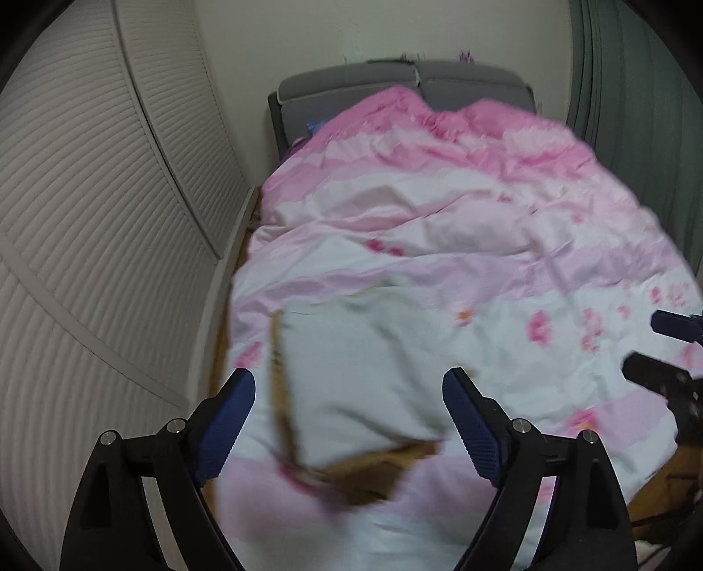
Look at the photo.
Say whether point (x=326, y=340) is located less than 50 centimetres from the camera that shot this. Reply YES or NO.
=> YES
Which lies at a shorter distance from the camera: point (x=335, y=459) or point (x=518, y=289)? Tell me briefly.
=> Closer: point (x=335, y=459)
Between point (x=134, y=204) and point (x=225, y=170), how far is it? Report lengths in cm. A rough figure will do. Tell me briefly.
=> Straight line: 100 centimetres.
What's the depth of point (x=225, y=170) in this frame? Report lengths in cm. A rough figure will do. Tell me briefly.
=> It's 162 centimetres away.
